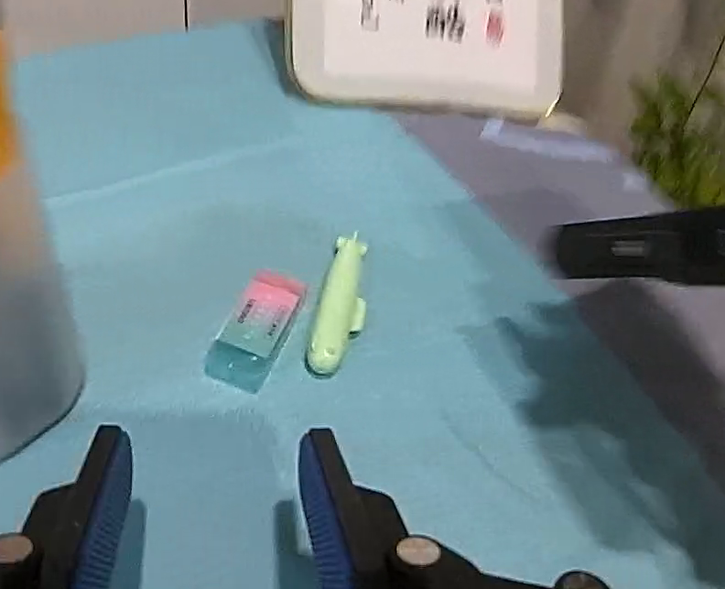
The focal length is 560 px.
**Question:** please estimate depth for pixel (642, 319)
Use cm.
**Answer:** about 25.3 centimeters

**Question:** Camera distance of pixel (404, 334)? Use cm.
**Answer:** about 21.7 centimeters

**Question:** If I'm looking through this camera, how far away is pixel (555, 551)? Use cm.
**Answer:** about 16.6 centimeters

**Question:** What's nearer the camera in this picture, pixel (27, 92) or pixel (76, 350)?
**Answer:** pixel (76, 350)

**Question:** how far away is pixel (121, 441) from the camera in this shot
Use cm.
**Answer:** about 10.4 centimeters

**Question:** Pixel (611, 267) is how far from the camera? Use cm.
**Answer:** about 17.1 centimeters

